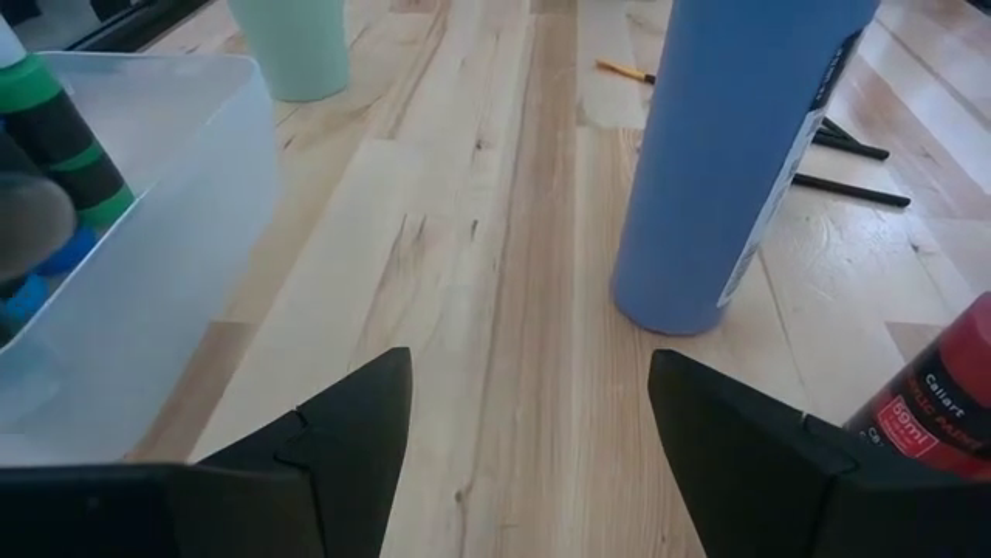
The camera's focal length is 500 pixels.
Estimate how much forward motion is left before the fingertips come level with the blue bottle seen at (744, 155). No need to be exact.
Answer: 4 centimeters
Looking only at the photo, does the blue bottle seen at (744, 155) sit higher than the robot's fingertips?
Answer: Yep
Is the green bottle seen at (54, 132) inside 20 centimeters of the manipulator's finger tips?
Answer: Nope
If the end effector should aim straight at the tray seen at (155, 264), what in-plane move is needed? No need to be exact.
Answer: 13 centimeters to the left; 0 centimeters up
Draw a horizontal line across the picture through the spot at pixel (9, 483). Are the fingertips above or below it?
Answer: Above
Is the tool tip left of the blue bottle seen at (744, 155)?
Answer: Yep
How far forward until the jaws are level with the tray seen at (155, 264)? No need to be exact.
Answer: 6 centimeters
